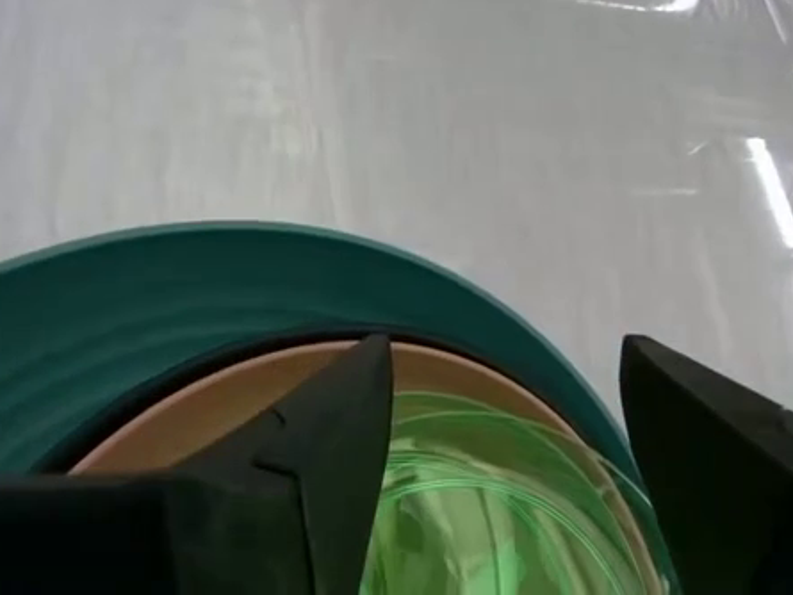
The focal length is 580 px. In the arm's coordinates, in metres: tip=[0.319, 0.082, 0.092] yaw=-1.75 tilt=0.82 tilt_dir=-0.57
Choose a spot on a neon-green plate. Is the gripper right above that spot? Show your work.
Neon-green plate: pixel (476, 487)
Going straight down, the gripper lands at: (371, 434)
Gap right in the picture ≈ 0.029 m
Gap up in the picture ≈ -0.017 m
Picture right, in the arm's axes = (cos(yaw), sin(yaw)) = (cos(-1.75), sin(-1.75)) = (-0.178, -0.984)
Picture up, in the arm's axes = (-sin(yaw), cos(yaw)) = (0.984, -0.178)
Move = gap right × picture right + gap up × picture up = 0.029 × (-0.178, -0.984) + (-0.017) × (0.984, -0.178) = (-0.022, -0.026) m
New position = tip + move = (0.319, 0.082) + (-0.022, -0.026) = (0.297, 0.056) m
Length of the move = √((-0.022)² + (-0.026)²) = 0.034 m
Lined up (within 0.02 m)? 0.034 ≥ 0.02, so no
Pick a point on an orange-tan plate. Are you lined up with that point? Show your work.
Orange-tan plate: pixel (476, 378)
Going straight down, the gripper lands at: (371, 434)
Gap right in the picture ≈ 0.024 m
Gap up in the picture ≈ 0.014 m
Picture right, in the arm's axes = (cos(yaw), sin(yaw)) = (cos(-1.75), sin(-1.75)) = (-0.178, -0.984)
Picture up, in the arm's axes = (-sin(yaw), cos(yaw)) = (0.984, -0.178)
Move = gap right × picture right + gap up × picture up = 0.024 × (-0.178, -0.984) + 0.014 × (0.984, -0.178) = (0.010, -0.026) m
New position = tip + move = (0.319, 0.082) + (0.010, -0.026) = (0.329, 0.056) m
Length of the move = √(0.010² + (-0.026)²) = 0.028 m
Lined up (within 0.02 m)? 0.028 ≥ 0.02, so no
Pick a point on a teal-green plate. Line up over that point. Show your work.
Teal-green plate: pixel (155, 293)
Going straight down, the gripper lands at: (371, 434)
Gap right in the picture ≈ -0.071 m
Gap up in the picture ≈ 0.029 m
Picture right, in the arm's axes = (cos(yaw), sin(yaw)) = (cos(-1.75), sin(-1.75)) = (-0.178, -0.984)
Picture up, in the arm's axes = (-sin(yaw), cos(yaw)) = (0.984, -0.178)
Move = gap right × picture right + gap up × picture up = -0.071 × (-0.178, -0.984) + 0.029 × (0.984, -0.178) = (0.041, 0.065) m
New position = tip + move = (0.319, 0.082) + (0.041, 0.065) = (0.360, 0.147) m
Length of the move = √(0.041² + 0.065²) = 0.077 m
Lined up before the move (within 0.02 m)? 0.077 ≥ 0.02, so no
